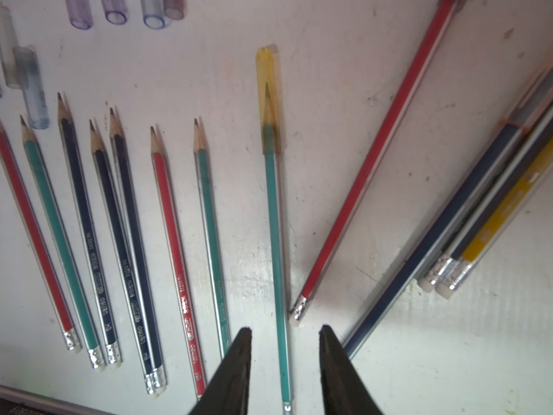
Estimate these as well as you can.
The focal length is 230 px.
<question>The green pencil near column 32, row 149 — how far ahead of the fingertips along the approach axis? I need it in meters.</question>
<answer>Roughly 0.104 m</answer>
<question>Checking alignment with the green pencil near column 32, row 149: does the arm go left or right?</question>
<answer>Left</answer>
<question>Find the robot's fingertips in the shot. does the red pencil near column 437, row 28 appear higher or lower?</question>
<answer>Higher</answer>
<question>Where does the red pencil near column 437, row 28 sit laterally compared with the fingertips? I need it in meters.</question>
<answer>Right: 0.063 m</answer>
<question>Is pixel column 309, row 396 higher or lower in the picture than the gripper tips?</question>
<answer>Lower</answer>
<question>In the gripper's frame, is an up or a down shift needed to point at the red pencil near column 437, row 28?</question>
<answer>Up</answer>
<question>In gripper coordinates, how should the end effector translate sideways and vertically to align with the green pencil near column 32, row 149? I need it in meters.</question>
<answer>Left: 0.188 m, up: 0.048 m</answer>
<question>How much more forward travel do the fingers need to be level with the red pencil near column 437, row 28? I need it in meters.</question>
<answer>Roughly 0.059 m</answer>
